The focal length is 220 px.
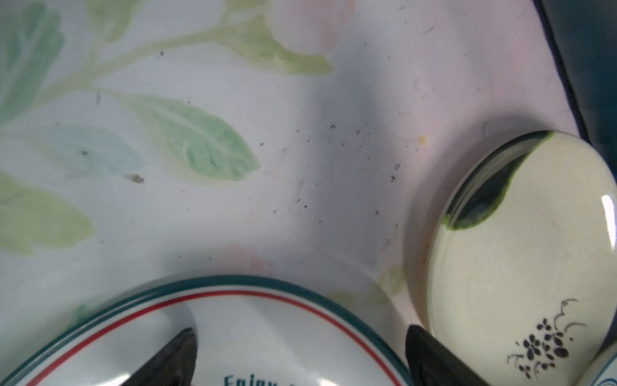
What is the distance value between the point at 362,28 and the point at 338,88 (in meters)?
0.032

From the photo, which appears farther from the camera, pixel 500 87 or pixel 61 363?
pixel 500 87

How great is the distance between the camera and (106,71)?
0.286 feet

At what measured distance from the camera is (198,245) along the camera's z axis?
0.323 feet

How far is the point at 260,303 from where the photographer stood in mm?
106

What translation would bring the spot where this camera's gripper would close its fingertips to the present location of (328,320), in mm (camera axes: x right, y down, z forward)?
(16, 3, 19)

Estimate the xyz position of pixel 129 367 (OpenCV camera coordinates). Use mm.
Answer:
(-75, 64, 94)

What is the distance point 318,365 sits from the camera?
0.370 ft

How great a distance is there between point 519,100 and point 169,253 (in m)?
0.213

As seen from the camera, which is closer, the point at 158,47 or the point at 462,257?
the point at 158,47

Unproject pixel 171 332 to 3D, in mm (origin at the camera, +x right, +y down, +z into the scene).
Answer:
(-58, 51, 98)

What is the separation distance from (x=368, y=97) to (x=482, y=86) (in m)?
0.074

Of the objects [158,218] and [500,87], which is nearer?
[158,218]

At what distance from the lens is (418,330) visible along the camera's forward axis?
8.6 centimetres

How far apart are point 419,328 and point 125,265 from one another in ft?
0.412

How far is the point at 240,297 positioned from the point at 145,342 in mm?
44

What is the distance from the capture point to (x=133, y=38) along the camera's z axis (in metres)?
0.089

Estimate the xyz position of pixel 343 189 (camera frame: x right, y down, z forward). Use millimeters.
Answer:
(23, -10, 113)

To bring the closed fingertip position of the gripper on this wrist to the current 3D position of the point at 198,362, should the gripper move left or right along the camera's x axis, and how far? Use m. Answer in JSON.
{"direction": "left", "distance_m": 0.047}

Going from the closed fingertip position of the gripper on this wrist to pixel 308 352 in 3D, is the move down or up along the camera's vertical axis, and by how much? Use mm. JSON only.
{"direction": "down", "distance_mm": 18}

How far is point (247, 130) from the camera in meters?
0.101

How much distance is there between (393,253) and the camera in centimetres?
12.1

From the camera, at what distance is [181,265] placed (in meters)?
0.097

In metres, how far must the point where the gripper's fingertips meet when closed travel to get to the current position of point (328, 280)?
0.030

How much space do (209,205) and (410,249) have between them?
0.110 m
